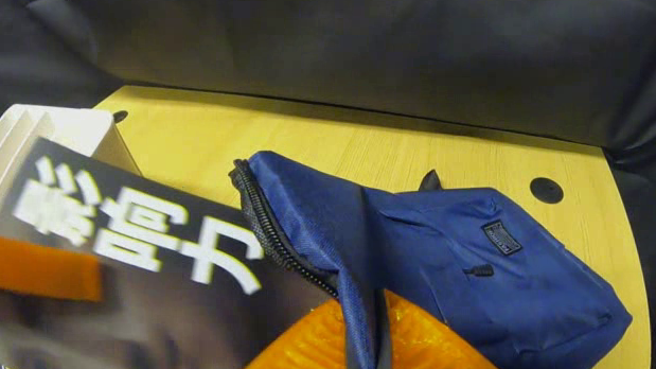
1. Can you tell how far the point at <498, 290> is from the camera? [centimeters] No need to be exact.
Depth: 31 cm.
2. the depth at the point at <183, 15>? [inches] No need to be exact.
Roughly 19 in from the viewpoint.
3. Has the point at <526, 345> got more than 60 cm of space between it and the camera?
no
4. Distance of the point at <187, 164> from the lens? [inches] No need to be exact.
It's about 22 in away.
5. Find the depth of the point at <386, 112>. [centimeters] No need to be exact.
That's 60 cm.
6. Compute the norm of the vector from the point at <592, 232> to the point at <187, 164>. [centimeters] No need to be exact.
About 65 cm.
